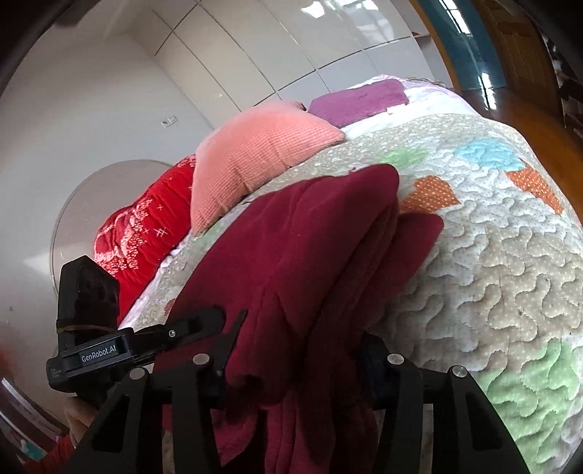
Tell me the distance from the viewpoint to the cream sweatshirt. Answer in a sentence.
I'd need a view that shows the cream sweatshirt, and this one doesn't.
What distance separates the purple pillow from the camera? Tell me briefly.
Around 51.1 centimetres.
Give the pixel coordinates of the red cushion.
(142, 233)
Locate the pink pillow and estimate the distance from the camera (cm).
(255, 153), 43.0 centimetres
